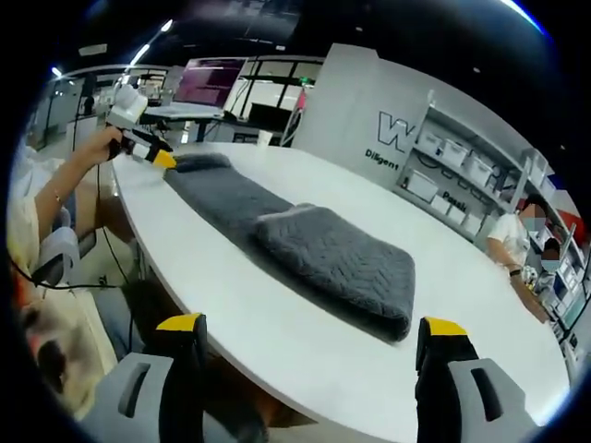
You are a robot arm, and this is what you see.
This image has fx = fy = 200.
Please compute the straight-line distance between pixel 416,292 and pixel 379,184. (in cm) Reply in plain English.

Best guess: 266.9cm.

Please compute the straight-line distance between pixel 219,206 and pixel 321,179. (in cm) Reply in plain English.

Best guess: 48.6cm.

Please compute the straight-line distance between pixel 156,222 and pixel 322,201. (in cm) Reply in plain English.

Best guess: 37.3cm.

